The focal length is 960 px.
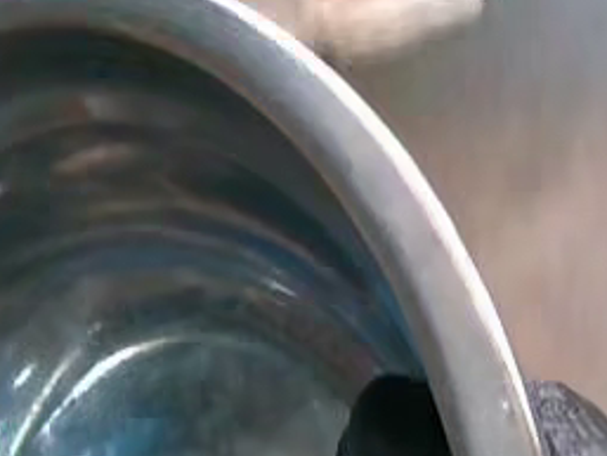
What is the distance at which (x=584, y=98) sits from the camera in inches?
11.12

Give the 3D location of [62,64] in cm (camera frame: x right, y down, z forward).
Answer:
(-2.8, -1.9, 11.8)

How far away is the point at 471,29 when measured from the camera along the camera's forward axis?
35.1cm

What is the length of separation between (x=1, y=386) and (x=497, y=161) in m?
0.173

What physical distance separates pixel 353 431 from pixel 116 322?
0.254 ft

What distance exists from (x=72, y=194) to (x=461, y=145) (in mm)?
182

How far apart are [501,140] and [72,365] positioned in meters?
0.175

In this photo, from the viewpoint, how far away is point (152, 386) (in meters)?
0.144

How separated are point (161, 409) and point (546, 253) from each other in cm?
13.0

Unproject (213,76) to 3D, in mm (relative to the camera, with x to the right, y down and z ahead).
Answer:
(-8, -14, 92)

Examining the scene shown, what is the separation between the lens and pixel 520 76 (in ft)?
1.020

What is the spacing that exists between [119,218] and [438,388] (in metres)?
0.080

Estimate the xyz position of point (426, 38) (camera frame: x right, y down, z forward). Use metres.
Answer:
(0.047, -0.070, 0.363)

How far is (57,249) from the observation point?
146 millimetres

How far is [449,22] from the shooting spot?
36.1 centimetres

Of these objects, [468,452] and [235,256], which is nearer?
[468,452]

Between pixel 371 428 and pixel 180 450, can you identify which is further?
pixel 180 450

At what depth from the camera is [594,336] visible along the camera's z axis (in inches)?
8.31

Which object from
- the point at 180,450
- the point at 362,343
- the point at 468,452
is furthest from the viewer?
the point at 180,450

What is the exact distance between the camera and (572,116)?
27.9cm

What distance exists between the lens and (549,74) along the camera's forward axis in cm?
30.3

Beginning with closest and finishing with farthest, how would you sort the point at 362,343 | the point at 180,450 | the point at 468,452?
the point at 468,452 < the point at 362,343 < the point at 180,450
